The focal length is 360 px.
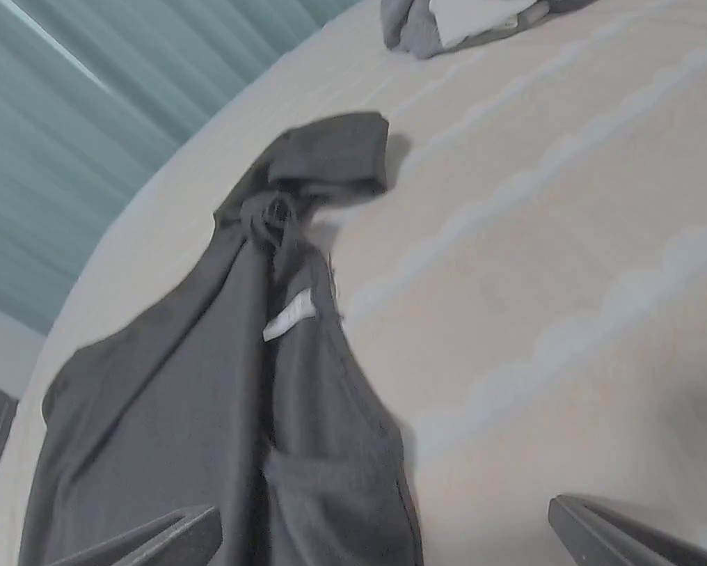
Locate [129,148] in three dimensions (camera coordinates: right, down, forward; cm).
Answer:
(-98.7, -60.9, 142.6)

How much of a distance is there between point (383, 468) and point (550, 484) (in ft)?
0.17

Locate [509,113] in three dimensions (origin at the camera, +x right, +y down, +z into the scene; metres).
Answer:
(0.088, -0.099, 0.189)

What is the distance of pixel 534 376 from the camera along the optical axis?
10.3 centimetres

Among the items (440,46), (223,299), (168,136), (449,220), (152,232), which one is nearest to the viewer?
(449,220)

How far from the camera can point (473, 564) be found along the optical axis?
8.0cm

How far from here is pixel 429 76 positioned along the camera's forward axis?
27.9 centimetres

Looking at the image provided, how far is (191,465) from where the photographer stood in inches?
6.55

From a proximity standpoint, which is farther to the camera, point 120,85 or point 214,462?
point 120,85

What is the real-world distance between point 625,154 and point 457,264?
9.0 centimetres

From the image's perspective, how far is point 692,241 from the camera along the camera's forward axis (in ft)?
0.30

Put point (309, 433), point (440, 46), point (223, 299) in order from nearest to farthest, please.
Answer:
point (309, 433), point (223, 299), point (440, 46)

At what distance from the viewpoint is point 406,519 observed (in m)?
0.10

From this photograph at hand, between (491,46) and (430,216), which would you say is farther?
(491,46)

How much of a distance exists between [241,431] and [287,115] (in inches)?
16.99

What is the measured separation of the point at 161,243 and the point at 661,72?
55.6 cm

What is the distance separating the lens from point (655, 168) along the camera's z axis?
0.378 feet

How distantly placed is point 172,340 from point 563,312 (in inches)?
10.15

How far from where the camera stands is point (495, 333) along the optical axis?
0.12m

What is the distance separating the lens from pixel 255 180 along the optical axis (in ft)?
0.78

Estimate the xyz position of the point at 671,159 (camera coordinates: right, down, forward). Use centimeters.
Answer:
(12.7, -5.5, 11.3)

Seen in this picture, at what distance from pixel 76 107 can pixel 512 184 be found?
5.894 ft

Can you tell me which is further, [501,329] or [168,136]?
[168,136]
